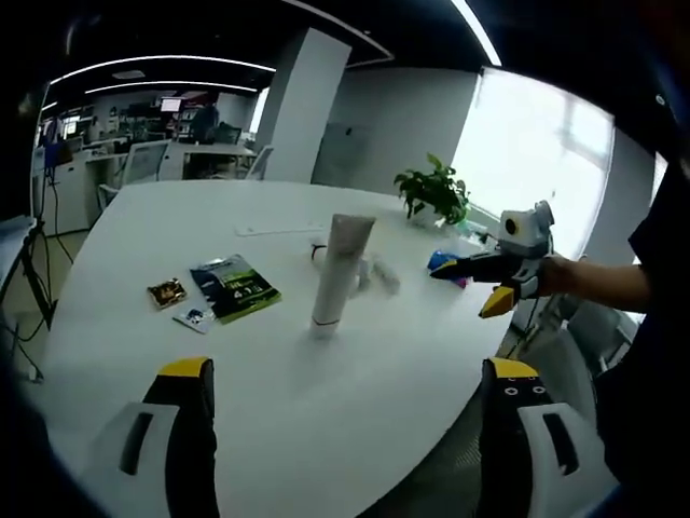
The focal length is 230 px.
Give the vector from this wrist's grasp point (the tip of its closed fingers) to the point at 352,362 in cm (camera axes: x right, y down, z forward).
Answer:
(0.6, 9.4, 17.3)

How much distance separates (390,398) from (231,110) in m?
6.886

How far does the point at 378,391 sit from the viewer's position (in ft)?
0.864

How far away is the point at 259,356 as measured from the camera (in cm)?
26.0

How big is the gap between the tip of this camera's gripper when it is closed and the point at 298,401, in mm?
161

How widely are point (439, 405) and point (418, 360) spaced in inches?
3.38

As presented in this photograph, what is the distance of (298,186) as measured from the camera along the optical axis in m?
1.136

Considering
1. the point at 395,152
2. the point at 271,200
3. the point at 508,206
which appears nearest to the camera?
the point at 271,200

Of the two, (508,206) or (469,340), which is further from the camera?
(508,206)

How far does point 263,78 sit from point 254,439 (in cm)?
663.3

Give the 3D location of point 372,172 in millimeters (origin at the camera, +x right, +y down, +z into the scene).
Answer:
(330, -1242, 3097)

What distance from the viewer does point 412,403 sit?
0.254 meters

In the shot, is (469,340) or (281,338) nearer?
(281,338)

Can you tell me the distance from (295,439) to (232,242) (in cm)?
43.3

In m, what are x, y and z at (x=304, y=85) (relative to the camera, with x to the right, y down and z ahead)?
(-0.580, -2.234, 2.284)

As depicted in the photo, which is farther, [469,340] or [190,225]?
[190,225]

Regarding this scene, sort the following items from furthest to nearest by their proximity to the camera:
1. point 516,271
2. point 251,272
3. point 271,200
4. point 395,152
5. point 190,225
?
point 395,152 → point 271,200 → point 190,225 → point 251,272 → point 516,271

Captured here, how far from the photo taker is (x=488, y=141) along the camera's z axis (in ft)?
6.386

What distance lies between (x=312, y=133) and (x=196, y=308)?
306.6 cm

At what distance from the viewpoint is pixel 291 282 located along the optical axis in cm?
42.1

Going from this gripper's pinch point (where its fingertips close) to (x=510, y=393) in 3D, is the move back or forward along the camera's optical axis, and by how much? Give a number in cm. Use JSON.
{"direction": "back", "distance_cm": 6.0}

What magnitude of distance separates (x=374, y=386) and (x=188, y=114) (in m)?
5.490

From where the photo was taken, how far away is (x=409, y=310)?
0.447m

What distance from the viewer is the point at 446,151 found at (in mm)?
2305

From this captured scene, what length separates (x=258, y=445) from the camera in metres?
0.159

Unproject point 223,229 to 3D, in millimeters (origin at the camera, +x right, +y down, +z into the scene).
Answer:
(-323, -76, 519)

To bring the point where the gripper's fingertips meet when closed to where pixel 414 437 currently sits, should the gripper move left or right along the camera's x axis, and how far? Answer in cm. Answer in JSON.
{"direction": "right", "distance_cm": 8.2}
